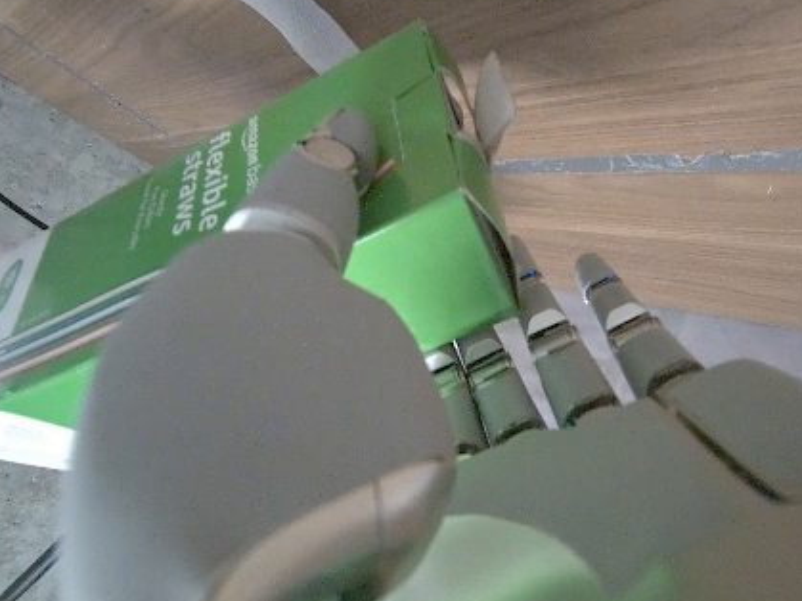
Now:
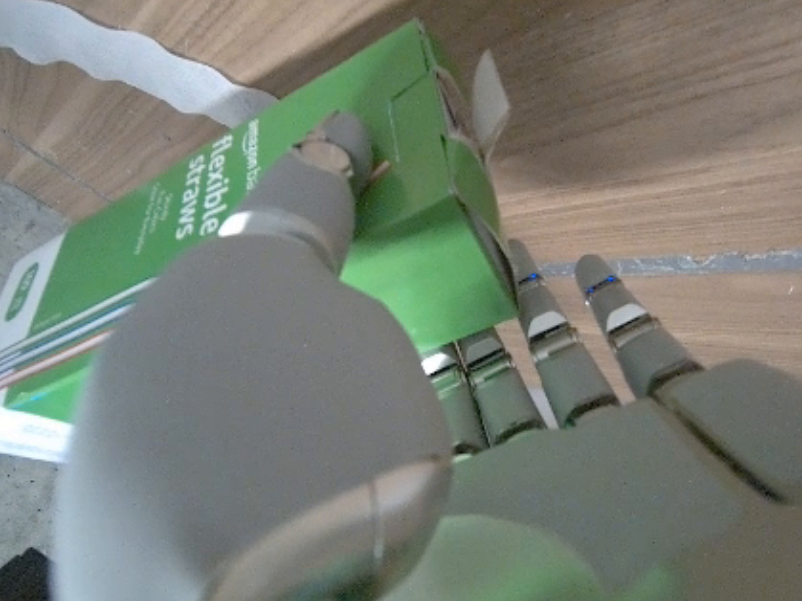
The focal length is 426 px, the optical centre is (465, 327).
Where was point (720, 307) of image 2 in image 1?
[703, 206]
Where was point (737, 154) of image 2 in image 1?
[732, 50]
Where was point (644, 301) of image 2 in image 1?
[632, 199]
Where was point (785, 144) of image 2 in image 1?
[777, 42]
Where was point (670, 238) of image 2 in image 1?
[662, 135]
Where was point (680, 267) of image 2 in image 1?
[668, 165]
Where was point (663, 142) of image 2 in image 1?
[661, 35]
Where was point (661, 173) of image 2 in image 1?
[657, 67]
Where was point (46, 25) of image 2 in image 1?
out of view
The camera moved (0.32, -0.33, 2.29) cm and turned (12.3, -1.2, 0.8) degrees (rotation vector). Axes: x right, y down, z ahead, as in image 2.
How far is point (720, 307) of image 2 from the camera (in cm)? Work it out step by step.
Same point in image 1: (703, 206)
Lens distortion: small, but non-square pixels can throw off triangulation
Estimated depth ~ 29.5 cm
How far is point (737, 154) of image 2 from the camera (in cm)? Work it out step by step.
Same point in image 1: (732, 50)
Lens distortion: small, but non-square pixels can throw off triangulation
Estimated depth ~ 19.5 cm
